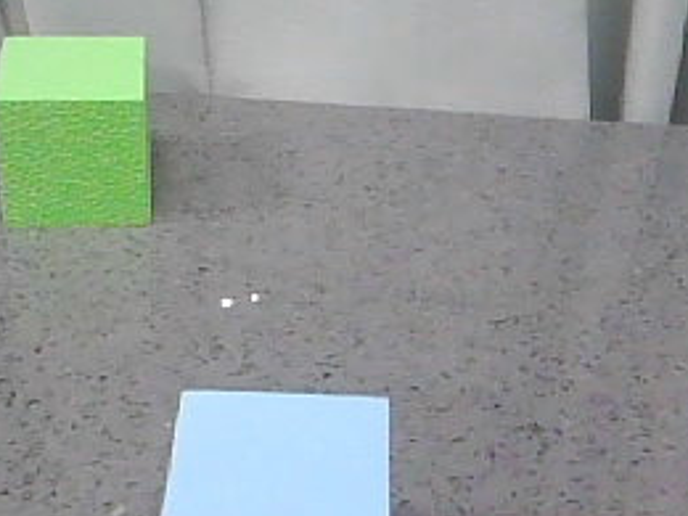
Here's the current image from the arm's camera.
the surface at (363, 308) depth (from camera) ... 0.514 m.
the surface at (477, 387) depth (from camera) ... 0.475 m.
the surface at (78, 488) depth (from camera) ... 0.422 m.
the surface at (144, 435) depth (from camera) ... 0.446 m.
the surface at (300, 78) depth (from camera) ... 0.667 m.
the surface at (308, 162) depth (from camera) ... 0.611 m.
